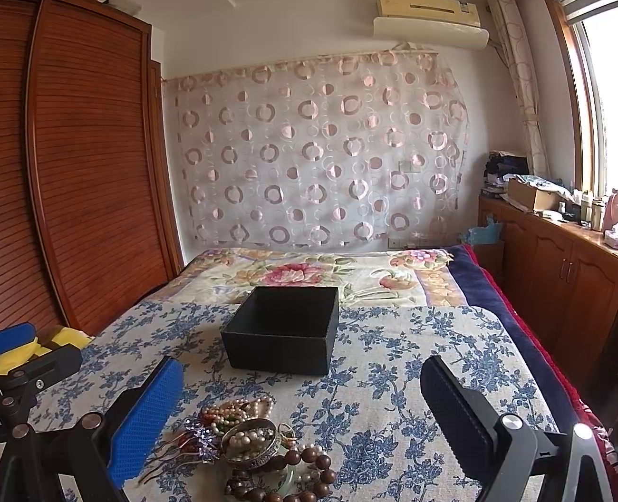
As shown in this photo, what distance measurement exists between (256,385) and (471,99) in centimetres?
240.5

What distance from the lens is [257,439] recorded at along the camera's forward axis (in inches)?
8.40

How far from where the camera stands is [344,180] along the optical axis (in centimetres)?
213.7

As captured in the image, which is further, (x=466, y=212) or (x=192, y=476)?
(x=466, y=212)

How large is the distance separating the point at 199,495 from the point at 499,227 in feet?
6.719

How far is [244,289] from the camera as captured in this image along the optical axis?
1249 millimetres

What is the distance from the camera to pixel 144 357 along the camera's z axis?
0.367 meters

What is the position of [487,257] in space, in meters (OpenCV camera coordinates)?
(1.155, 0.017, 1.652)

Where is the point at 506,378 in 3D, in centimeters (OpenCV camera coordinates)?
(24.0, 14.6, 26.9)

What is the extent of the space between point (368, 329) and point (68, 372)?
0.372m

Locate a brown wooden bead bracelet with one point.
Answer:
(303, 480)

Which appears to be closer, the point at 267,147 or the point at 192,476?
the point at 192,476

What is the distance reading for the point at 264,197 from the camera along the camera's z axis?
2.243m

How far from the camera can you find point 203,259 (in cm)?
153.1

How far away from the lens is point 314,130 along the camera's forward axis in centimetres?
204.4

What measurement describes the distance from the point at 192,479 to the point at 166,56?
2.871 m

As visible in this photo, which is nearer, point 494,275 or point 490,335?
point 490,335

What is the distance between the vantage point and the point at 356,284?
3.981ft
